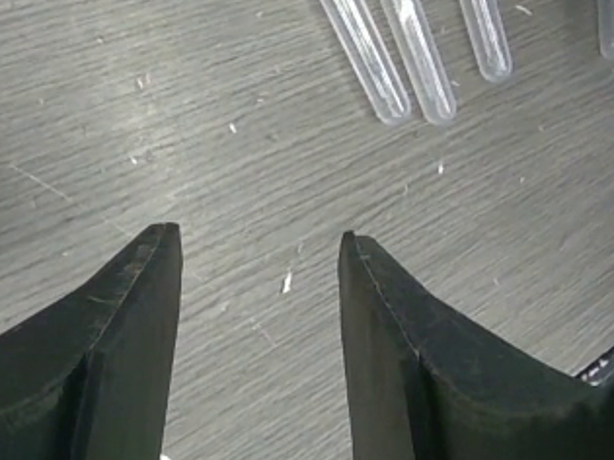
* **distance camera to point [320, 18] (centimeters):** 25.0
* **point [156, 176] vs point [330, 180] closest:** point [156, 176]
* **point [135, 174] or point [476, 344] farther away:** point [135, 174]
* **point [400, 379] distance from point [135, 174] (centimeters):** 15.4
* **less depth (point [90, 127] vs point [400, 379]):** point [400, 379]
